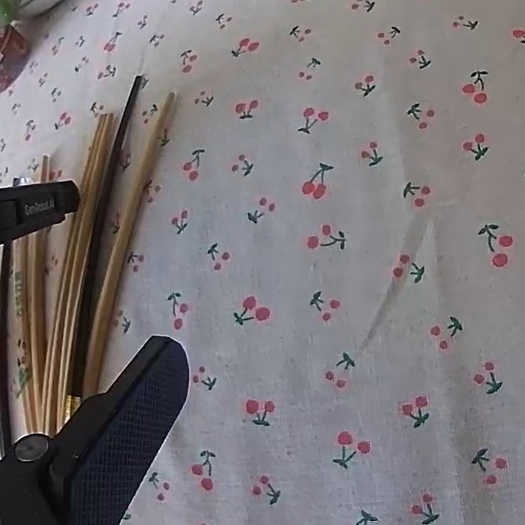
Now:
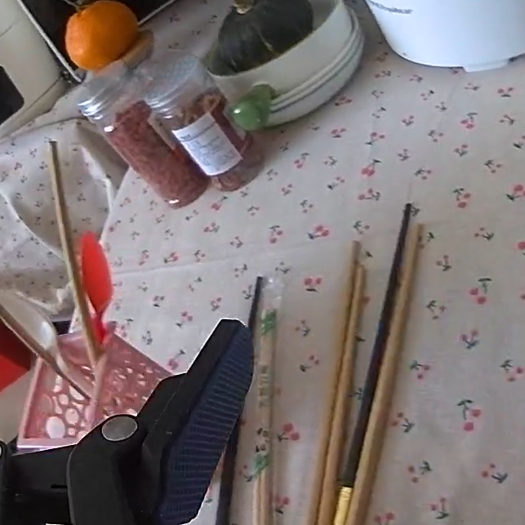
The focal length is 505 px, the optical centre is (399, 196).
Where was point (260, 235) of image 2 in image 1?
[19, 133]
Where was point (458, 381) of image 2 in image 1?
[168, 272]
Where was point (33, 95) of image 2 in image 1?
out of view
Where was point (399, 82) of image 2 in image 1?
out of view
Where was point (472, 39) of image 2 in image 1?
out of view
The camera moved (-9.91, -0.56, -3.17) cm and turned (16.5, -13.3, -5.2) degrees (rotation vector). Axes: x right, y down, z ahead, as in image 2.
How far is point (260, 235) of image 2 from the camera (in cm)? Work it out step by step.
Match in image 1: (19, 133)
Lens distortion: too large to triangulate
Depth ≈ 39.5 cm
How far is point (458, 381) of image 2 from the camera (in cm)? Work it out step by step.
Match in image 1: (168, 272)
Lens distortion: too large to triangulate
Depth ≈ 26.2 cm
